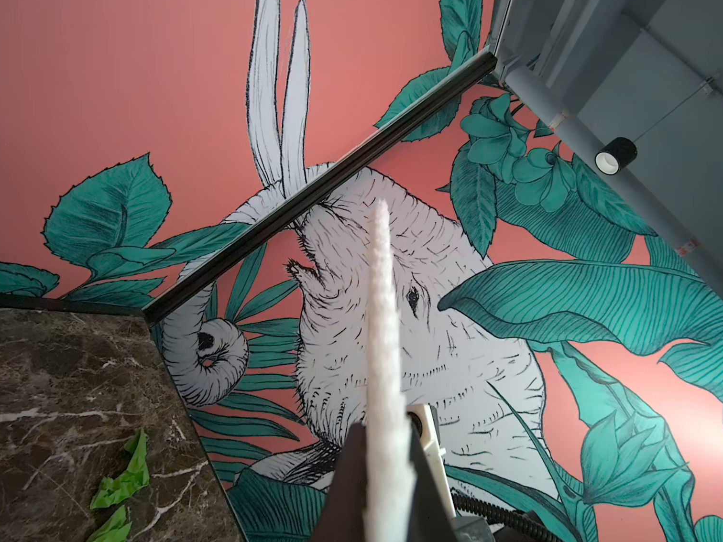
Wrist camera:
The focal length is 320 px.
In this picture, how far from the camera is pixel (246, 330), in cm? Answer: 72.8 centimeters
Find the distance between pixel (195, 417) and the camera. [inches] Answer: 28.0 inches
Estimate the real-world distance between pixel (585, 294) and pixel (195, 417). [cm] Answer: 82.8 centimeters
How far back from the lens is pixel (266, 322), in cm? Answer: 72.5 centimeters
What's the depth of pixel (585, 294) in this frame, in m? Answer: 0.610 meters
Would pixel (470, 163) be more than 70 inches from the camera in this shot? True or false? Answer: False
